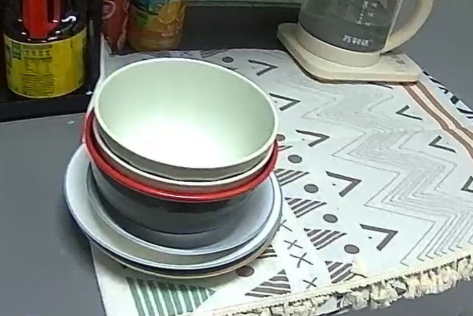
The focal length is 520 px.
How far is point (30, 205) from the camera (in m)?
0.497
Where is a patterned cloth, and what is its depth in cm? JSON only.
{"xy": [404, 196], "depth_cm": 60.8}
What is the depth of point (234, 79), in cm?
47.0
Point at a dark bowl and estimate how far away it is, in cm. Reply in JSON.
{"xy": [175, 217], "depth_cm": 41.5}
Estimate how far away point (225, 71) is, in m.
0.472
